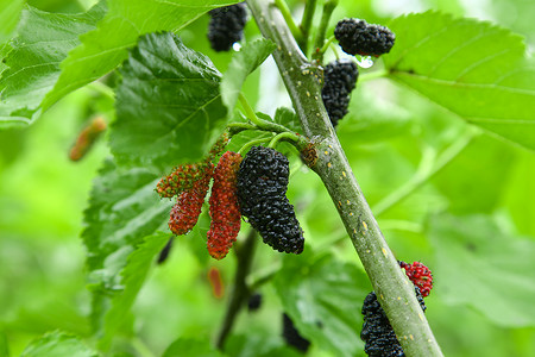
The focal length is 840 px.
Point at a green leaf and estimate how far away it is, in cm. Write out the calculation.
Pixel: (167, 105)
Endpoints: (156, 166), (177, 37)
Apparent size = sqrt((177 - 156)^2 + (166 - 37)^2) = 131 px
Physical size: about 2.8 cm
Distance from the camera = focal length * physical size / apparent size = 840 * 2.8 / 131 = 18.0 cm
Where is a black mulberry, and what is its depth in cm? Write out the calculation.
Pixel: (269, 199)
Endpoints: (252, 148), (285, 251)
Apparent size = sqrt((285 - 252)^2 + (251 - 148)^2) = 108 px
Physical size: about 2.4 cm
Distance from the camera = focal length * physical size / apparent size = 840 * 2.4 / 108 = 18.7 cm
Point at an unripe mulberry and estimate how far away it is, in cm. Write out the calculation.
Pixel: (224, 206)
Endpoints: (219, 258), (230, 151)
Apparent size = sqrt((230 - 219)^2 + (258 - 151)^2) = 108 px
Physical size: about 2.4 cm
Distance from the camera = focal length * physical size / apparent size = 840 * 2.4 / 108 = 18.7 cm
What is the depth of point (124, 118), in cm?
17.5
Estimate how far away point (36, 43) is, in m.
0.205
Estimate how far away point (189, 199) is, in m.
0.192
